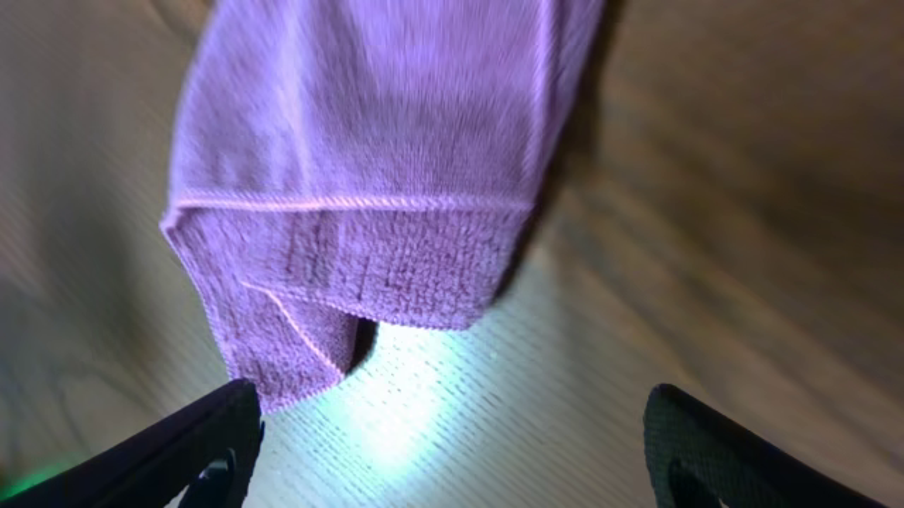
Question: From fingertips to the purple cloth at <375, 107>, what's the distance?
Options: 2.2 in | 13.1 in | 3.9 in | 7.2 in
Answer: 3.9 in

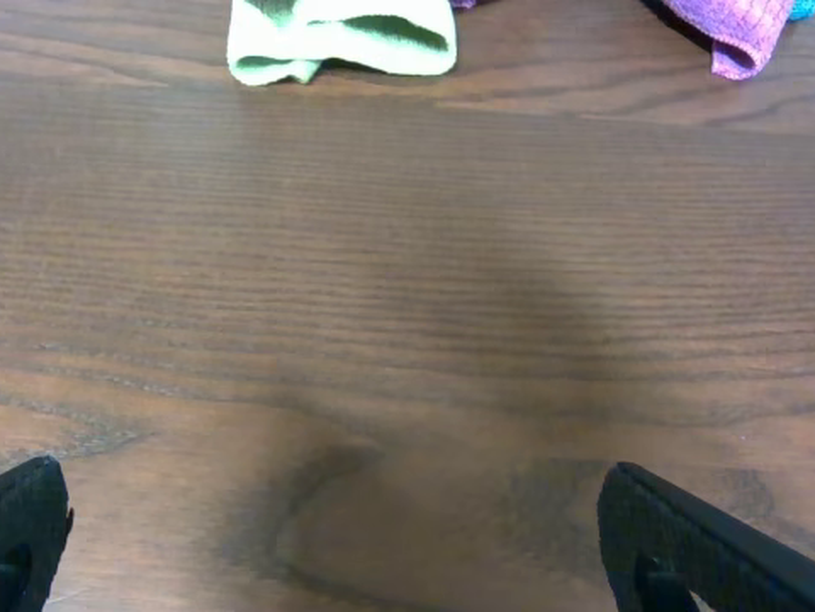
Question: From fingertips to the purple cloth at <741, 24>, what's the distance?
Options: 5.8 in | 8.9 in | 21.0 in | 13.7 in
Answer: 13.7 in

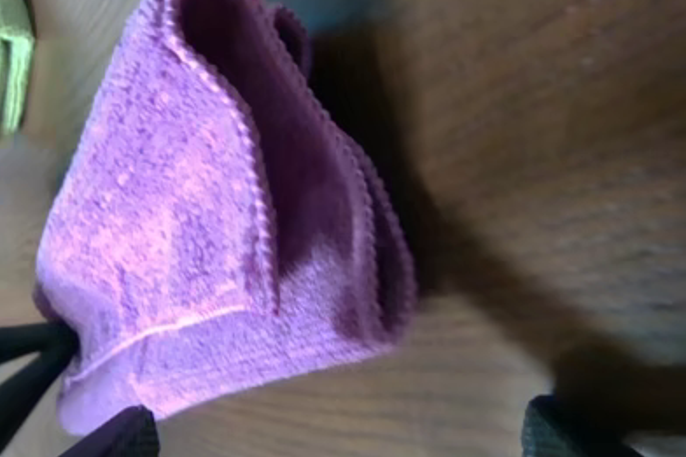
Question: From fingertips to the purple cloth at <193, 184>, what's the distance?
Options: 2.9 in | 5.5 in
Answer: 2.9 in

